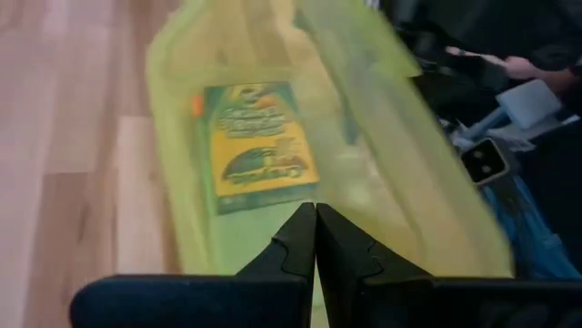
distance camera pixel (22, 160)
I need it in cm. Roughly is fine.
about 20 centimetres

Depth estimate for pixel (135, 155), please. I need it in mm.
about 224 millimetres

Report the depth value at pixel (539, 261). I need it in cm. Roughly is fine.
about 31 centimetres

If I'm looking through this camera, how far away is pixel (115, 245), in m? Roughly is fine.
about 0.19 metres

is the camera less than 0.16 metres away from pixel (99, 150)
no

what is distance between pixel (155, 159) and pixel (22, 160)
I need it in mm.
about 82 millimetres

